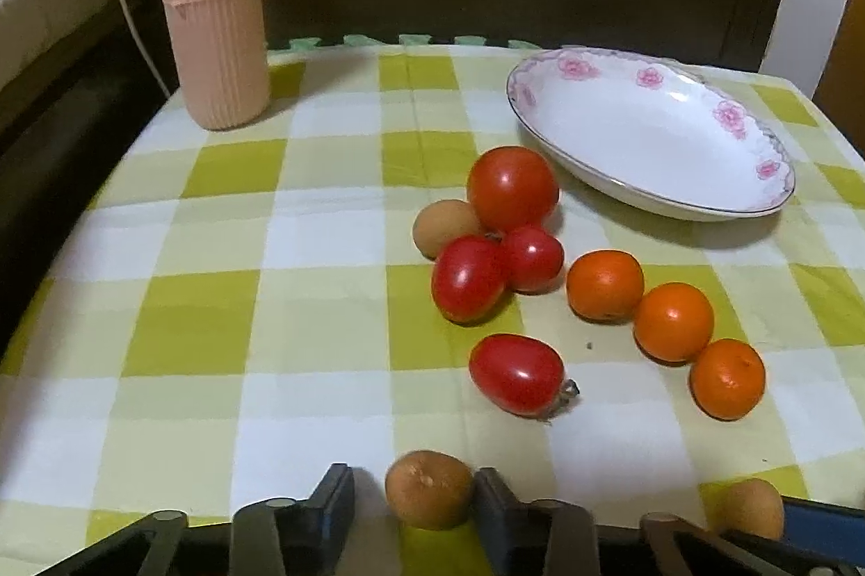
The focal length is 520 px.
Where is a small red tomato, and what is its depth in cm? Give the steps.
Pixel: (516, 372)
Endpoints: (489, 335), (552, 412)
Span in the image = sqrt((552 - 489)^2 + (412 - 335)^2) = 99 px
True span: about 3.5 cm
Depth = focal length * true span / span in the image = 520 * 3.5 / 99 = 18.4 cm
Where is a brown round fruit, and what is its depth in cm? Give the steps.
Pixel: (427, 488)
Endpoints: (420, 528), (433, 451)
Span in the image = sqrt((433 - 420)^2 + (528 - 451)^2) = 78 px
True span: about 2.4 cm
Depth = focal length * true span / span in the image = 520 * 2.4 / 78 = 16.0 cm
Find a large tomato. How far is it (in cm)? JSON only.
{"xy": [513, 187], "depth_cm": 21.6}
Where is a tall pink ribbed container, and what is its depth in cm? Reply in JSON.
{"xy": [227, 71], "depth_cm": 25.9}
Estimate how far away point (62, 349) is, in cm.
19.4
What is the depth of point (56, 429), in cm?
17.3
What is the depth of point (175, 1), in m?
0.213
